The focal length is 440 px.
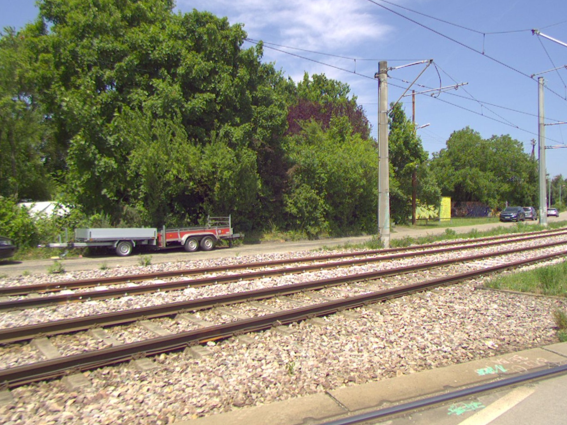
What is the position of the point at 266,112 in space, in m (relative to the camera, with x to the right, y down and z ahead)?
(-0.78, -4.46, 20.47)

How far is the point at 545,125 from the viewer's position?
1302 inches

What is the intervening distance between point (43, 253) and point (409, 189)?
25.9m

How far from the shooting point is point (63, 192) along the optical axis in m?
17.0

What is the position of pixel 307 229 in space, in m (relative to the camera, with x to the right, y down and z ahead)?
(1.28, 0.87, 24.08)

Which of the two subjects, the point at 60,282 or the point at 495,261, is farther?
the point at 495,261

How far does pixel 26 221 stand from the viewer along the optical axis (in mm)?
17504

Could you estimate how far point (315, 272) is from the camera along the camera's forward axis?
11318 millimetres

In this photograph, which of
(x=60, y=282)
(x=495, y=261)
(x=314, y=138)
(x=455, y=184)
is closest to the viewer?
(x=60, y=282)

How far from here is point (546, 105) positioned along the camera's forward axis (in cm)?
3311

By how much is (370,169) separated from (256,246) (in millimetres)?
10964

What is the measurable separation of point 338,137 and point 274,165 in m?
5.05

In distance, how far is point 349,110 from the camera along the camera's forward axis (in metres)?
32.2

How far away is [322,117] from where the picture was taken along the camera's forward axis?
31418 mm

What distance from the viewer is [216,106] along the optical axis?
64.2 ft

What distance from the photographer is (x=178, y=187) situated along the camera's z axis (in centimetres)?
1834

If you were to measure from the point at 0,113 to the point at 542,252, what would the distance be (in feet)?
69.2

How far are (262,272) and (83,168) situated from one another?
10637 millimetres

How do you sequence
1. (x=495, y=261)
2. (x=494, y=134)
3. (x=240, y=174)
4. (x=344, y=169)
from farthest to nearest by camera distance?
(x=494, y=134) → (x=344, y=169) → (x=240, y=174) → (x=495, y=261)

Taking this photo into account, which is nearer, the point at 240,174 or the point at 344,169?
the point at 240,174

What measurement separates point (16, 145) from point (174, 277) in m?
13.1

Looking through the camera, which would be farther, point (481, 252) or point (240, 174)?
point (240, 174)

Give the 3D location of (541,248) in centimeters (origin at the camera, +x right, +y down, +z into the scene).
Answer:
(999, 132, 1729)
